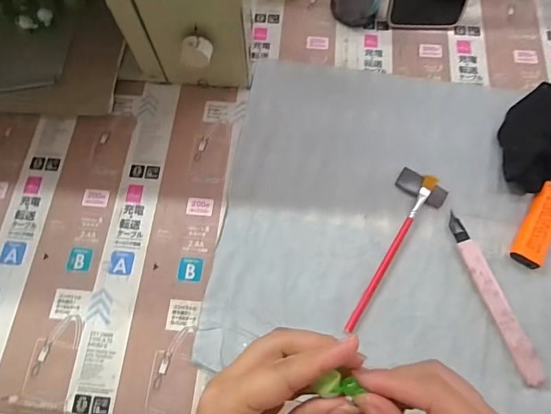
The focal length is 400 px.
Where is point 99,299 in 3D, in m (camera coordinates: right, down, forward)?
(-0.145, 0.075, 0.338)

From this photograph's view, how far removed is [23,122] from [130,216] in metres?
0.151

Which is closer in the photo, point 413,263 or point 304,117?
point 413,263

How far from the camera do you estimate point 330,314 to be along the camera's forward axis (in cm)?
33.1

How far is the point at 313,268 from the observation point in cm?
34.3

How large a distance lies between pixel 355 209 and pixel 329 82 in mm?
135

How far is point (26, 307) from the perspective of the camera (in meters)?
0.336

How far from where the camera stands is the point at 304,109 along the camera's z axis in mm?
386

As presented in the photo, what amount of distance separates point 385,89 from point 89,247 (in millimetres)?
314

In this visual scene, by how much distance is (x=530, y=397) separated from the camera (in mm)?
311

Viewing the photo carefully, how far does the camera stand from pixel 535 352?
0.318 m

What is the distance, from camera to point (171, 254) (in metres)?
0.347

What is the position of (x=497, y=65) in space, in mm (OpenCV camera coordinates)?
(227, -145, 401)

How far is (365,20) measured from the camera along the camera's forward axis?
40.8cm

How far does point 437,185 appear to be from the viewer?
35.5cm

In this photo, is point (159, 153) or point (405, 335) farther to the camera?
point (159, 153)

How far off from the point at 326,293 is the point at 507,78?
11.14 inches

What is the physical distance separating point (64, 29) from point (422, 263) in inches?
16.21

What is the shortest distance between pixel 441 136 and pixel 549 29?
0.184 m

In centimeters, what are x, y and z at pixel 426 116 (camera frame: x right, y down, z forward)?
(14.6, -8.8, 38.2)
